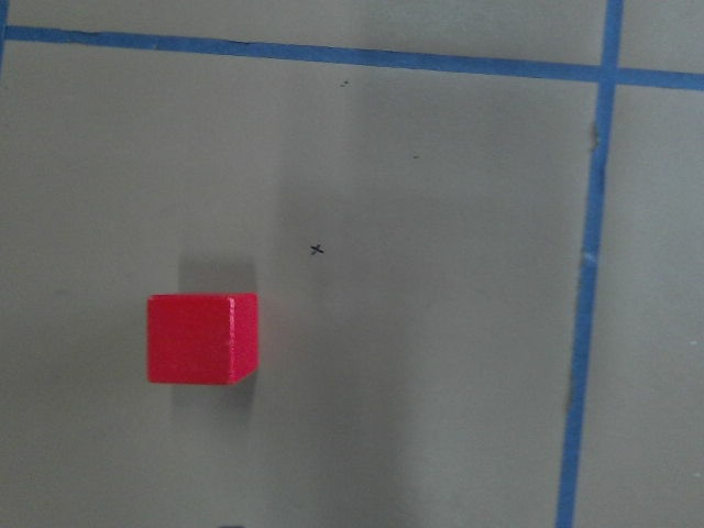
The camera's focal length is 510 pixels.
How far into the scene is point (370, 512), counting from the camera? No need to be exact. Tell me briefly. About 316 millimetres from the camera.
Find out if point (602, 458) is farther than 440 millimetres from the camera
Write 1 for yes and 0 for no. 0
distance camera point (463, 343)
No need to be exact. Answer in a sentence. It's about 313 millimetres away.
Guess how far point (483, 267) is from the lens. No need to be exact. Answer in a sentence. It's roughly 313 millimetres from the lens.
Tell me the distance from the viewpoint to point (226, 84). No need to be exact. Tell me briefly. 330 millimetres or so.
